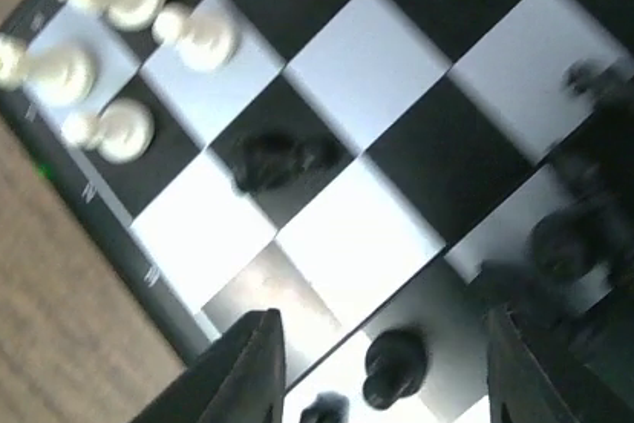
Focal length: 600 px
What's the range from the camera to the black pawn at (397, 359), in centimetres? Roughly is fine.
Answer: 15
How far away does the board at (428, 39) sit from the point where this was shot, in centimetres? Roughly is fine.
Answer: 15
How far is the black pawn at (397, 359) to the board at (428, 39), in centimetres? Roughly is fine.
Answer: 8
